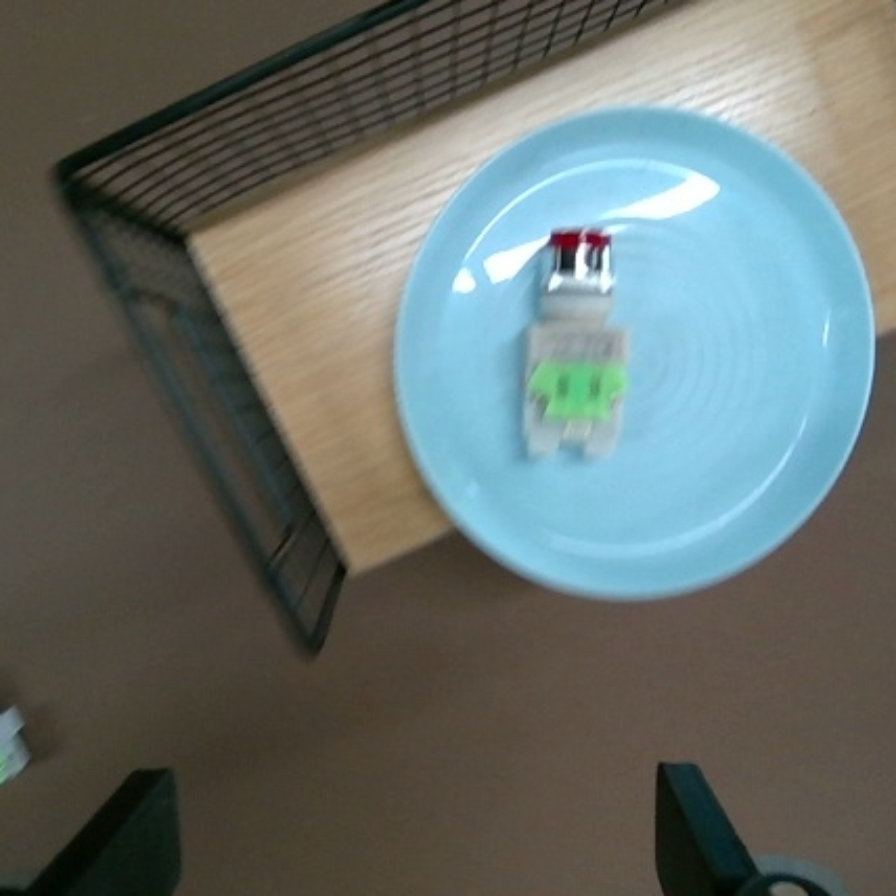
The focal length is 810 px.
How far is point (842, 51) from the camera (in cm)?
29.7
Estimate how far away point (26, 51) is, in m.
0.437
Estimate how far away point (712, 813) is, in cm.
12.7
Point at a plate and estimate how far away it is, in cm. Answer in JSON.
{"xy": [744, 300], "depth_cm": 30.3}
